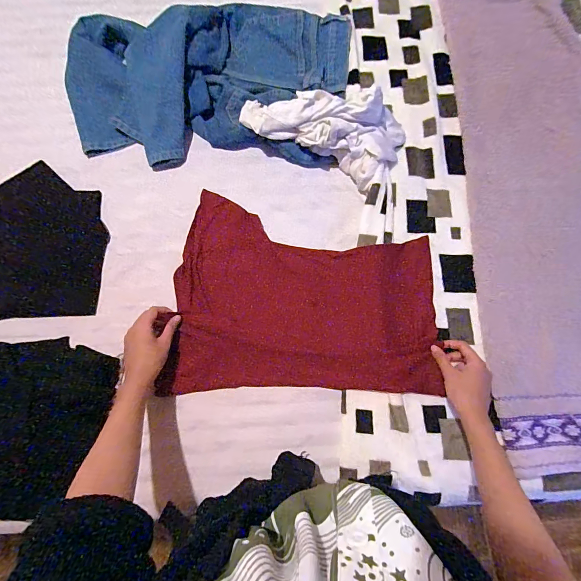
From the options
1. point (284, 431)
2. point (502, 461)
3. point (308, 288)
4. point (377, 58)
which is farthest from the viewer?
point (377, 58)

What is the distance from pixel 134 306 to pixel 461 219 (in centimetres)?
57.6

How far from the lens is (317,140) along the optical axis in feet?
1.809

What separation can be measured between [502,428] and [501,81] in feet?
1.952

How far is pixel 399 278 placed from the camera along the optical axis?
0.562 m

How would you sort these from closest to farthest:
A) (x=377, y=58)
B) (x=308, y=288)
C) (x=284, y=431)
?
1. (x=284, y=431)
2. (x=308, y=288)
3. (x=377, y=58)

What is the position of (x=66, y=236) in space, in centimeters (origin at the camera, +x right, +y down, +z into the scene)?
(-39.7, -9.6, 59.0)

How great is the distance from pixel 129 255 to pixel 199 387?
0.252m

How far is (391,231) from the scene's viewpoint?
574 millimetres

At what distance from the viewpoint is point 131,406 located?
422 mm

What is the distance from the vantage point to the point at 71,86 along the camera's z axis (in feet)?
2.012

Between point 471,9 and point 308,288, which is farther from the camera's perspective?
point 471,9

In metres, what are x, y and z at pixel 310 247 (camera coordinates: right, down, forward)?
(0.035, -0.075, 0.580)

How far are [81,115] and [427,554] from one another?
2.544 feet

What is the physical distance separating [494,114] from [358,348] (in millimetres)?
483

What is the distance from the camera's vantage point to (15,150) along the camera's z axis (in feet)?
1.949

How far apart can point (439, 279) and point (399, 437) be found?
261 mm

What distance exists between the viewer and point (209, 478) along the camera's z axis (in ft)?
1.665

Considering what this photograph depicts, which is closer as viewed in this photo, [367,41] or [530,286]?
[530,286]

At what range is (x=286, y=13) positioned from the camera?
2.131 feet

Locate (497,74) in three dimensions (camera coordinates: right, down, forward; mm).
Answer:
(373, -389, 609)

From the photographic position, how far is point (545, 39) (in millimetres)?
615

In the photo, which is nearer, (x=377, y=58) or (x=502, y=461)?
(x=502, y=461)
